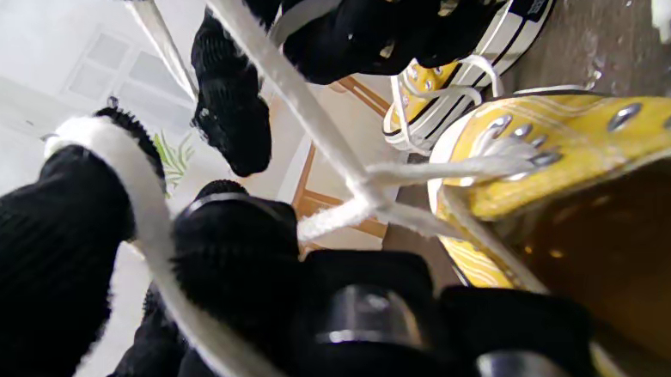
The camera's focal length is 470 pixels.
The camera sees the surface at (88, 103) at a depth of 45.9 centimeters.
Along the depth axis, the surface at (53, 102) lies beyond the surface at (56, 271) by 39.5 centimeters.
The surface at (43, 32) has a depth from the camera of 46.3 centimeters.
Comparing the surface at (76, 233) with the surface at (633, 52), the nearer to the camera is the surface at (76, 233).
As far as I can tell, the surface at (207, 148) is 47.8 centimeters from the camera.
